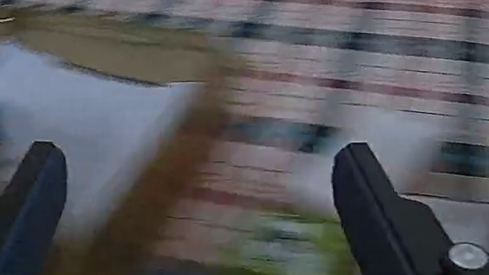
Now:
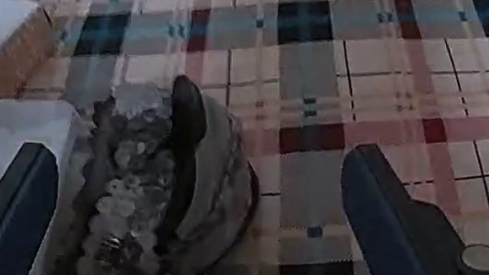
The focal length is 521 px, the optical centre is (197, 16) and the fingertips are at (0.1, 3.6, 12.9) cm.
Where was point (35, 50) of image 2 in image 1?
[429, 164]
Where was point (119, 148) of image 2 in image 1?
out of view
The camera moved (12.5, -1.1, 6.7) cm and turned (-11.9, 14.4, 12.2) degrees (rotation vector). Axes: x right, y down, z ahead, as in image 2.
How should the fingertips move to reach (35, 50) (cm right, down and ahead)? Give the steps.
Same point in image 1: (429, 164)
Lens distortion: too large to triangulate
Estimated depth ≈ 20.0 cm
Right of the camera ≈ -6.4 cm
Down from the camera ≈ 1.4 cm
Offset = (right, down, depth) - fingertips = (-6.4, 1.4, 20.0) - (0.1, 3.6, 12.9) = (-6.5, -2.2, 7.1) cm
Is that point where the fingertips would close? no
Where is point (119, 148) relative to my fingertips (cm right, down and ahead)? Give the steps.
Same point in image 1: out of view, so can't triangulate
Estimated depth ≈ 14.0 cm
Right of the camera ≈ -2.2 cm
Down from the camera ≈ 3.7 cm
Offset = (right, down, depth) - fingertips = (-2.2, 3.7, 14.0) - (0.1, 3.6, 12.9) = (-2.3, 0.1, 1.1) cm
Is that point where the fingertips would close? maybe
